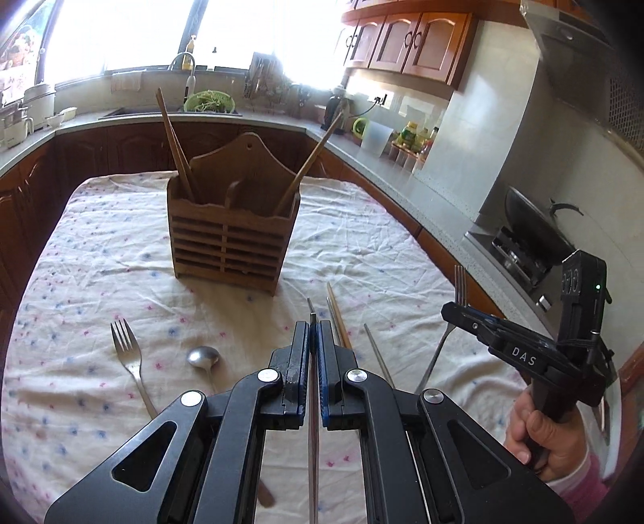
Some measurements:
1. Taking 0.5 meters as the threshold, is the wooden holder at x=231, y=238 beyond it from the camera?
No.
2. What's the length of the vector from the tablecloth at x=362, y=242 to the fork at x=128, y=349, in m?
0.446
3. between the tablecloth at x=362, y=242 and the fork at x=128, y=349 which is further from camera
tablecloth
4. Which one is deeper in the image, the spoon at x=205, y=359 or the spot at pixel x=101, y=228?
spot at pixel x=101, y=228
